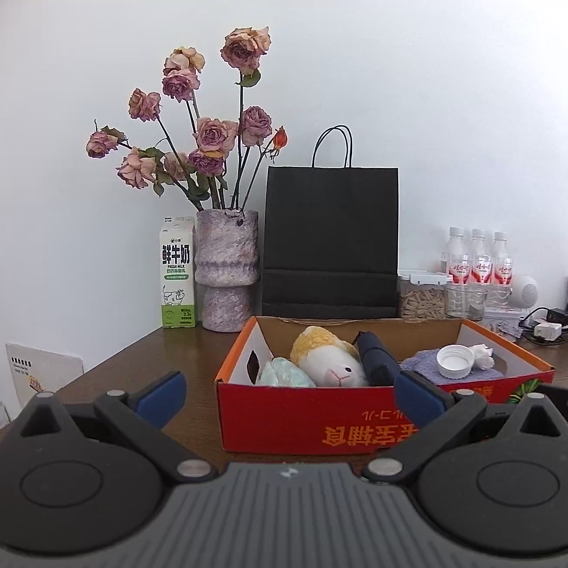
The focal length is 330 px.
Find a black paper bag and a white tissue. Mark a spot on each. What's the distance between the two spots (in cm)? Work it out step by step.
Black paper bag: pixel (330, 221), depth ≈ 59.4 cm
White tissue: pixel (483, 354), depth ≈ 30.4 cm
Offset in the image plane ≈ 23.9 cm
Depth offset = 59.4 − 30.4 = 29.0 cm
Straight-line distance = √(offset in the image plane² + depth offset²) = √(23.9² + 29.0²) = 37.6 cm
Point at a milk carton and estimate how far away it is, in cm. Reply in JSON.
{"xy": [178, 229], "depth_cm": 63.8}
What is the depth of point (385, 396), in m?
0.243
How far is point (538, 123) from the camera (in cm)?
60.2
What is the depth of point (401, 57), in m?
0.616
